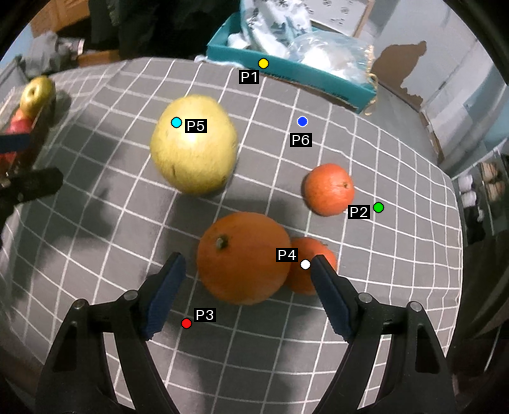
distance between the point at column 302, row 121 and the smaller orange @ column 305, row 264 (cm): 15.2
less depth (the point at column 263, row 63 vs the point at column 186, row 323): point at column 186, row 323
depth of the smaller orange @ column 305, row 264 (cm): 12.5
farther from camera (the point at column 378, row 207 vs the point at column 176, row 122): point at column 378, row 207
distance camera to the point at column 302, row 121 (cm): 19.5
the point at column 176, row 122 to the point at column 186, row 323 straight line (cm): 14.9
